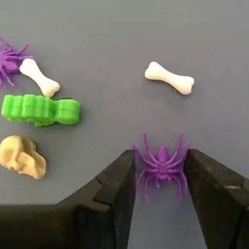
From the viewpoint of this photo, the green trinket located at (x=39, y=109) is 4 inches away.
The distance separating the purple spider located at (x=161, y=160) and the green trinket located at (x=39, y=109) is roughly 2 inches.
